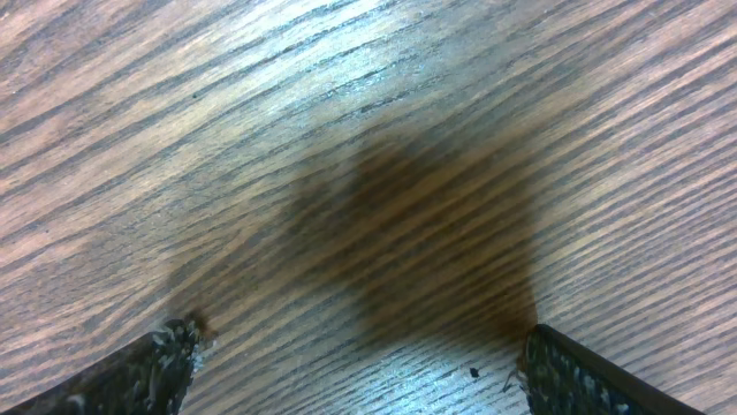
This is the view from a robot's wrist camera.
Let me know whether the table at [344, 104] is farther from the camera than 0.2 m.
no
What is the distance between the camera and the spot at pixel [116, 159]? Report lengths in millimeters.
95 mm
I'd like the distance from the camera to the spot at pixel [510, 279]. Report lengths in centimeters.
9.5 cm
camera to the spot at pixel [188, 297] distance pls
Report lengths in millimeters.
101 mm
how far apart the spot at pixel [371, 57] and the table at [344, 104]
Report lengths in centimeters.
1.3 cm
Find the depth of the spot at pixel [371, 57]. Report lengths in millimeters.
88 mm
